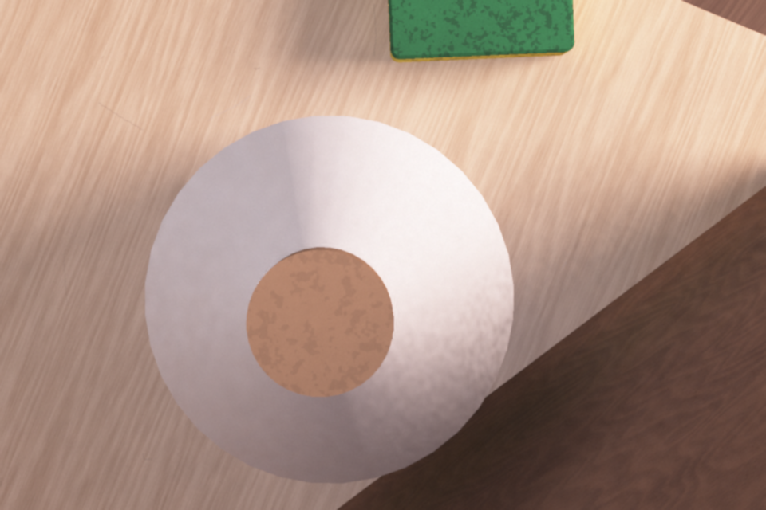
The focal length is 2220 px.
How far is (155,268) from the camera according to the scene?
52.4 cm

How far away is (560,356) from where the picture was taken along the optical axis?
72.5 centimetres

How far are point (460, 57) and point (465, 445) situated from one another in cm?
13.6

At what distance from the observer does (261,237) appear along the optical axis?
486 millimetres

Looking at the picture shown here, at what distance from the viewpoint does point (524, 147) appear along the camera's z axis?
2.493ft

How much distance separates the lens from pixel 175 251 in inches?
20.35

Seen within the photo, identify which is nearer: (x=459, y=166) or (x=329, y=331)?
(x=329, y=331)

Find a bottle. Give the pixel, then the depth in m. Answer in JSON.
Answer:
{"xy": [329, 299], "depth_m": 0.451}

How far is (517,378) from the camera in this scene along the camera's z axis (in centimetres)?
75.1

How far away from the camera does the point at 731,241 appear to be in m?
0.696

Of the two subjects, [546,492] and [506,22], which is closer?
[546,492]

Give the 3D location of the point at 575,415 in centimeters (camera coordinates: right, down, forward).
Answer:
(5.2, 4.3, 59.7)

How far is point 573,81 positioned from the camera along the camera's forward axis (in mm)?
759

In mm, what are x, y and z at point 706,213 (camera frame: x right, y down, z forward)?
(111, -14, 761)

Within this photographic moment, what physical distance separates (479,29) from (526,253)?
82 mm

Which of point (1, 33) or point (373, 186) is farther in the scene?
point (1, 33)

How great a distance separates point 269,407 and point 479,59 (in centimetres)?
28.8

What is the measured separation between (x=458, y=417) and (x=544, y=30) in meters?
0.236
